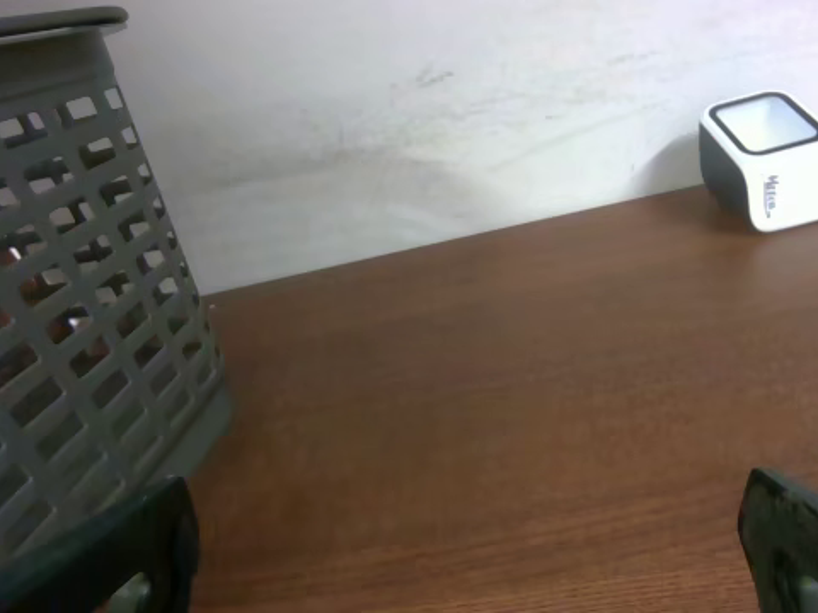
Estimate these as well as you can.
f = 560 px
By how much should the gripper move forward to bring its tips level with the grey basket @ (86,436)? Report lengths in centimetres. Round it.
16 centimeters.
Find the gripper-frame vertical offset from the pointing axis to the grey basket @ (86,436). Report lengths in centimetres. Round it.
Down by 12 centimeters.
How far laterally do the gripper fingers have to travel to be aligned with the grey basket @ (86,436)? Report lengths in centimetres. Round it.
Left by 21 centimeters.
